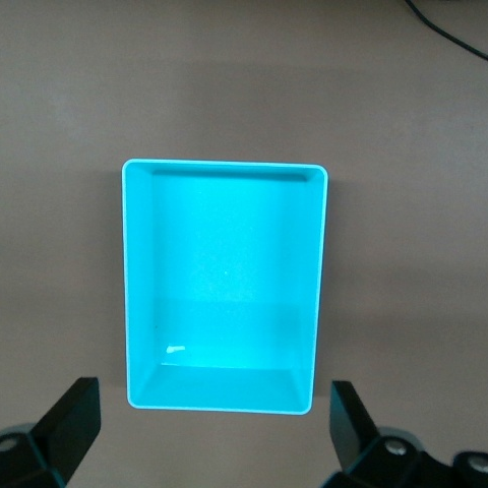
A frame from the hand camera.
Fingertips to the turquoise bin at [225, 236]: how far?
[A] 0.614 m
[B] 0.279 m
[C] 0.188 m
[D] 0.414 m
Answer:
D
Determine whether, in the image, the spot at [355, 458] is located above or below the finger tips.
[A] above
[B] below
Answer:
B
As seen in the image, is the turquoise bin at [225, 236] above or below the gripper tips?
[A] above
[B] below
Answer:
A
